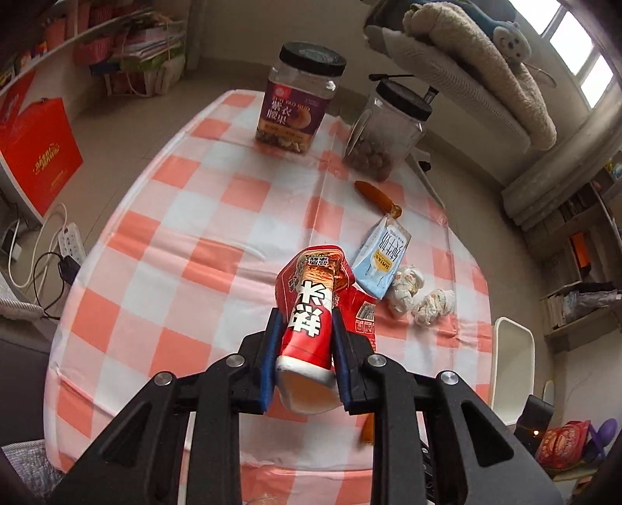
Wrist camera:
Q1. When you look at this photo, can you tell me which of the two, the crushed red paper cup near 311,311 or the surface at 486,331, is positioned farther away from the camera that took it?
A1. The surface at 486,331

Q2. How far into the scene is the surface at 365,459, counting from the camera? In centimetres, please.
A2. Approximately 19.3 cm

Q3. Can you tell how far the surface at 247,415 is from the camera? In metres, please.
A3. Approximately 0.192 m

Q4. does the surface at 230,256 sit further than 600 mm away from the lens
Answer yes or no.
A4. No

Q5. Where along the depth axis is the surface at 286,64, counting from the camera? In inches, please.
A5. Approximately 9.4 in

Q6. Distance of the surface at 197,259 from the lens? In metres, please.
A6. Approximately 0.248 m

